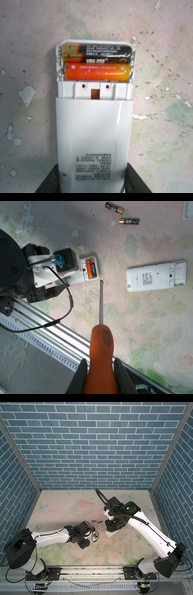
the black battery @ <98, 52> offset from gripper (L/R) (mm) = right 5
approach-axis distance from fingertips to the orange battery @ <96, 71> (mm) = 12
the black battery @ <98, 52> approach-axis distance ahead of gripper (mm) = 16
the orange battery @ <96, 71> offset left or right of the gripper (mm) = right 4
